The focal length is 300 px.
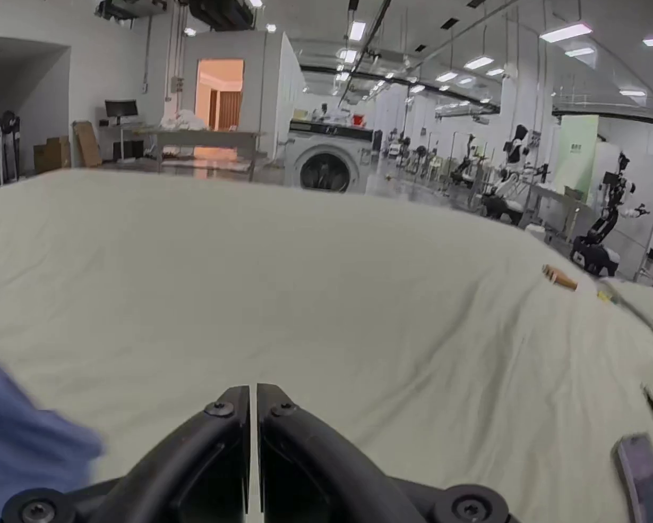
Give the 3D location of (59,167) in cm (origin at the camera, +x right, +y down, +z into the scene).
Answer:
(-457.4, -170.4, 364.5)

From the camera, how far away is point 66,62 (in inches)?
121.11

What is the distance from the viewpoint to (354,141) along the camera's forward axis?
6.461 feet

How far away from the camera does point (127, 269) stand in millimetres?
355

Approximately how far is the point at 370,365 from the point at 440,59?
9.706 metres

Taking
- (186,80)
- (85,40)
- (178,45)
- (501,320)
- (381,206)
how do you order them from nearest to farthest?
(501,320) → (381,206) → (85,40) → (178,45) → (186,80)

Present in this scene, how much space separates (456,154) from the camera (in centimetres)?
758.8

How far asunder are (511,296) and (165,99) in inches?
281.69

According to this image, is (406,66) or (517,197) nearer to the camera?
(517,197)

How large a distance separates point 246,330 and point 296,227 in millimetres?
353

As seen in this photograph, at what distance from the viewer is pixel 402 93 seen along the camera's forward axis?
7.325 metres

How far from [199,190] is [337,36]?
8.810 metres

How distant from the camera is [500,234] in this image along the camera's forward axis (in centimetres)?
91.5

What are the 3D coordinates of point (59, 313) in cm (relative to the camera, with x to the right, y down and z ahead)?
(-29.2, 6.1, 24.0)

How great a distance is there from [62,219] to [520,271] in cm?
101.6

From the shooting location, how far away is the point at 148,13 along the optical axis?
4.205 m

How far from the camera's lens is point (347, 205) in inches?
35.08

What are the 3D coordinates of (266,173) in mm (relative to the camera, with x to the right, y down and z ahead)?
(-1035, -1593, 5191)

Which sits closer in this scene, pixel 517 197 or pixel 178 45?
pixel 517 197

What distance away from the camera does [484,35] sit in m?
5.993

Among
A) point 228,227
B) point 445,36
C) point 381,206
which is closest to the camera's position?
point 228,227

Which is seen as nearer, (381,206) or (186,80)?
(381,206)

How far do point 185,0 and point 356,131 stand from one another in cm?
543.1
